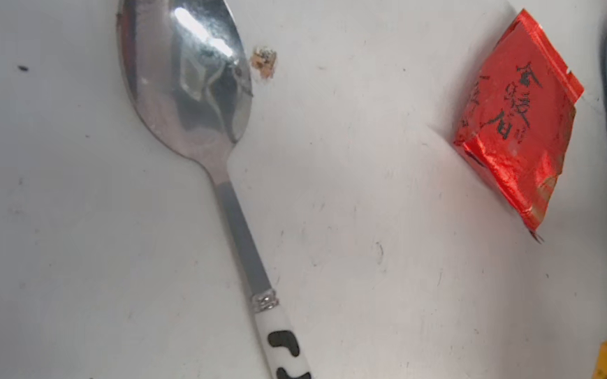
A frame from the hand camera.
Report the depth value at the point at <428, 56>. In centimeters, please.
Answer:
It's 21.5 cm away.
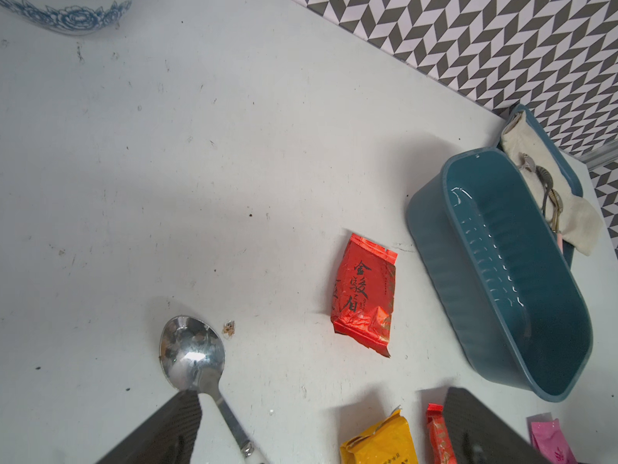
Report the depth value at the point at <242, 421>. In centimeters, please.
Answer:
It's 17.3 cm away.
